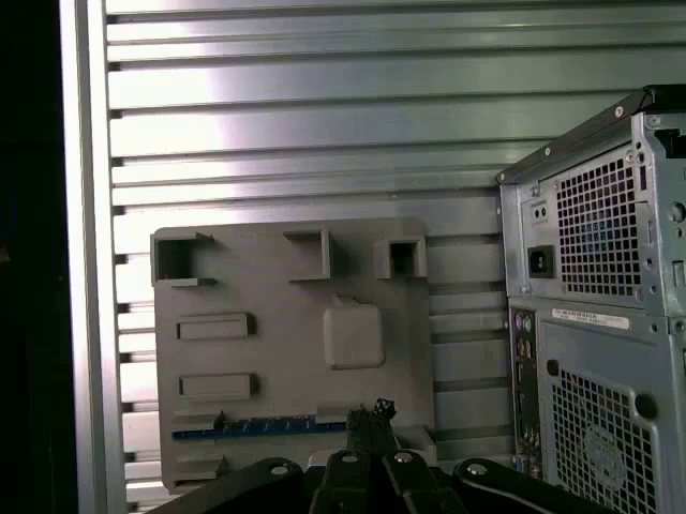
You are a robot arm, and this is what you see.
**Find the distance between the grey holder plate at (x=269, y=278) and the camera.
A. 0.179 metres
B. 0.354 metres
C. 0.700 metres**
B

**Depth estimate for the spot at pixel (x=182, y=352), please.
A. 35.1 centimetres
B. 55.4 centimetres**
A

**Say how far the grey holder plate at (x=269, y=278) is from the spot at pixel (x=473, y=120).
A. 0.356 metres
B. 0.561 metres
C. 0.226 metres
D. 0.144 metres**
C

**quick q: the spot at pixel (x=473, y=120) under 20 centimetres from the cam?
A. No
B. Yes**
A

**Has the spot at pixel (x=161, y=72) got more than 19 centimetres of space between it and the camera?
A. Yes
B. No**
A

